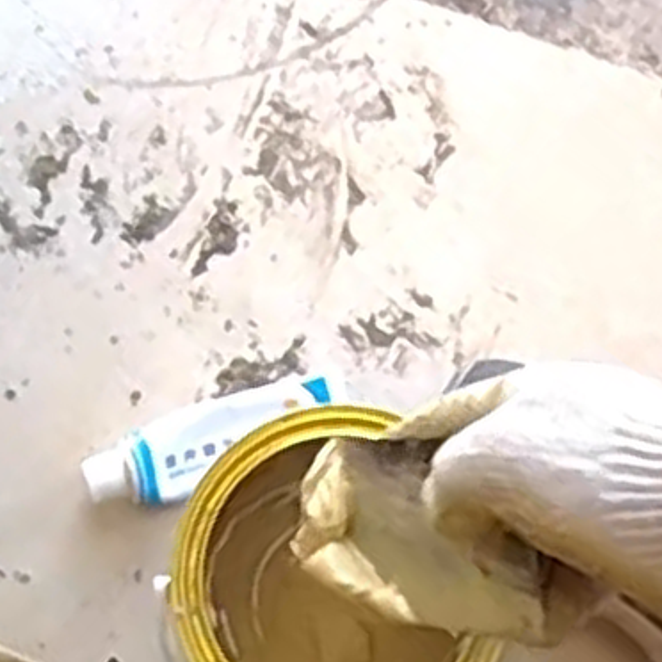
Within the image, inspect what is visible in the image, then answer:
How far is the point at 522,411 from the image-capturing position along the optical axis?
428 mm

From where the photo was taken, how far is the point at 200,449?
2.382ft

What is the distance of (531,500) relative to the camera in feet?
1.360

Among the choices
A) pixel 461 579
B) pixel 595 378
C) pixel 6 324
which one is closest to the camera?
pixel 595 378

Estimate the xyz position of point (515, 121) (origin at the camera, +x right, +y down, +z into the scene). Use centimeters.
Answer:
(12.2, -13.8, 81.4)

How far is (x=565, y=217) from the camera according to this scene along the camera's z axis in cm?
79.5

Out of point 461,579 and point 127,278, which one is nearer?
point 461,579

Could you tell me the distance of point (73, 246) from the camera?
0.779 metres

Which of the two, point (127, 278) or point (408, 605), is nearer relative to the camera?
point (408, 605)

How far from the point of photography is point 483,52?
822 millimetres

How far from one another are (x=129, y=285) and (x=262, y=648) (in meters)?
0.231

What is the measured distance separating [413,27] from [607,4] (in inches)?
5.31

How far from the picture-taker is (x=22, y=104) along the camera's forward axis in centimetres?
80.7

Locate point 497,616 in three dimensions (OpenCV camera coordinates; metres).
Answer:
(0.062, 0.106, 0.475)

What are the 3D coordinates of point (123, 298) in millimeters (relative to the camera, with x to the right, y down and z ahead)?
(-129, -21, 772)

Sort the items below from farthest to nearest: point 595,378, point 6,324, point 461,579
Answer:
point 6,324 → point 461,579 → point 595,378

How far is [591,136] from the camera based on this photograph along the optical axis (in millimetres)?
812

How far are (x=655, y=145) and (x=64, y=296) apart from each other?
39.2 cm

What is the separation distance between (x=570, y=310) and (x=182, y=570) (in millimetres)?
317

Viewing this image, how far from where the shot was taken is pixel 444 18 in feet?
2.722

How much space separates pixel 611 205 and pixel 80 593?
15.86 inches

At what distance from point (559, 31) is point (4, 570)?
19.37 inches
